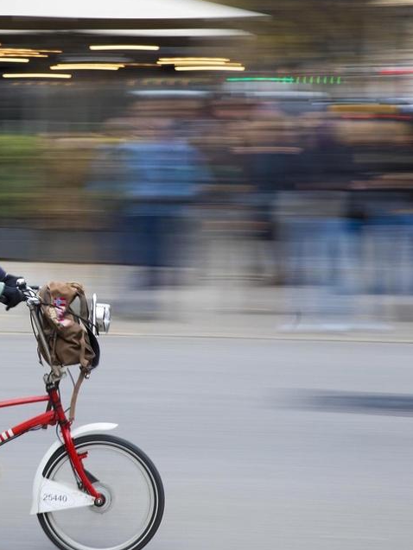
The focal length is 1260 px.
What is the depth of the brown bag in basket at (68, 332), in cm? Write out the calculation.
Opposite edges: (68, 281), (88, 372)
Real span ≈ 35.4 cm
Apparent span = sqrt((88 - 68)^2 + (372 - 281)^2) = 93 px
Distance from the camera = focal length * real span / apparent span = 1260 * 35.4 / 93 = 479.6 cm
